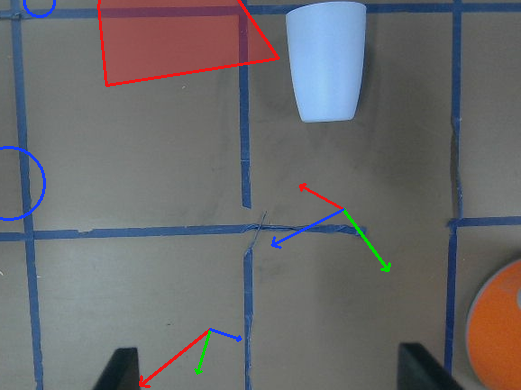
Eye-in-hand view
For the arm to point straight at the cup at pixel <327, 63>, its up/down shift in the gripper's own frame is 166 millimeters up.
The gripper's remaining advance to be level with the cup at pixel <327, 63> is 258 millimeters.
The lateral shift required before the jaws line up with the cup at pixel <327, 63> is 74 millimeters to the right.
